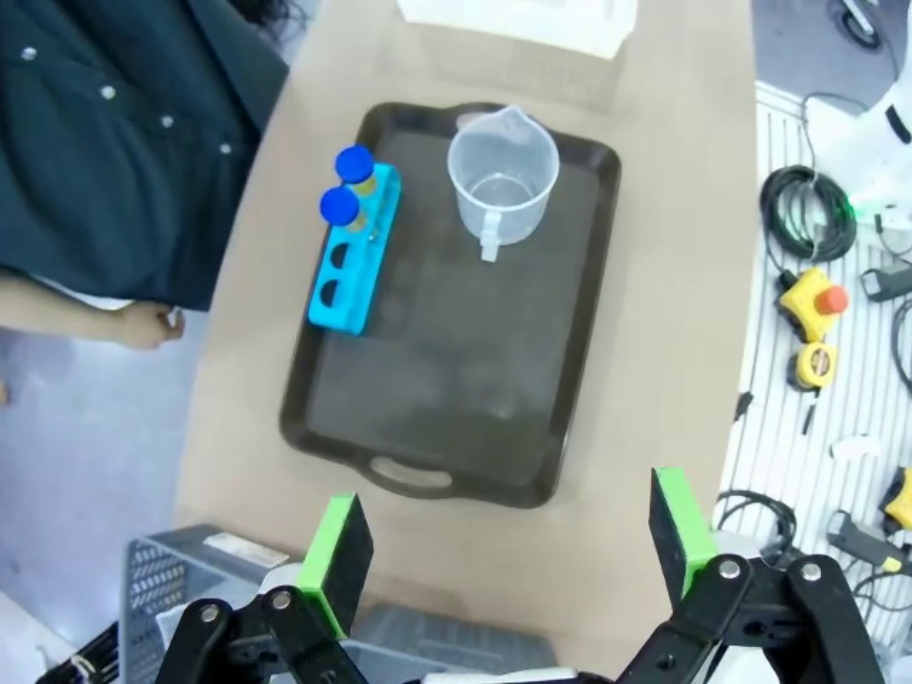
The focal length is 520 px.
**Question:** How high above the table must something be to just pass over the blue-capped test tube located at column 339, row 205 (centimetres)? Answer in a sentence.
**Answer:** It reaches 12.0 cm.

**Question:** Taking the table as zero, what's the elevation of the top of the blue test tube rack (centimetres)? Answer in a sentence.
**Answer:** It reaches 11.9 cm.

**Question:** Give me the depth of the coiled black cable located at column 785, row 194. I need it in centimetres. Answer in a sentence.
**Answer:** It's roughly 64.0 cm from the lens.

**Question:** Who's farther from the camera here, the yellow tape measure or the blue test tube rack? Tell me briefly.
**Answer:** Farther: the yellow tape measure

